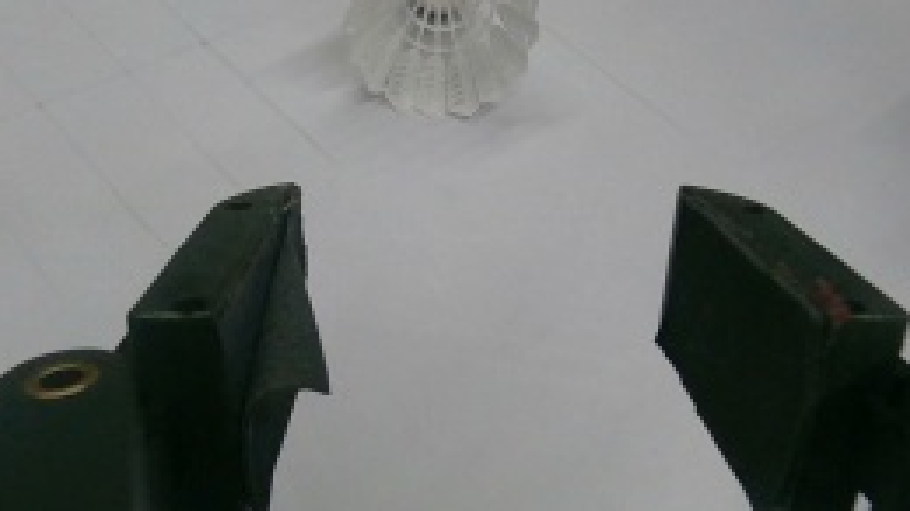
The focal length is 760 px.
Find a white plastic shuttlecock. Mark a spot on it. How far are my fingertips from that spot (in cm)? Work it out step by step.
Where the fingertips would meet: at (482, 261), depth ≈ 10.8 cm
White plastic shuttlecock: at (439, 19), depth ≈ 25.8 cm
Forward = object depth - fingertip depth = 25.8 - 10.8 = 15.0 cm
Right of the fingertips ≈ -0.8 cm
Down from the fingertips ≈ -8.9 cm
Total distance = √(forward² + right² + down²) = √(15.0² + (-0.8)² + (-8.9)²) = 17.5 cm
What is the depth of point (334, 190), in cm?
23.9
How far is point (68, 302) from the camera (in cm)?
20.0
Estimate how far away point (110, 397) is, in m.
0.073
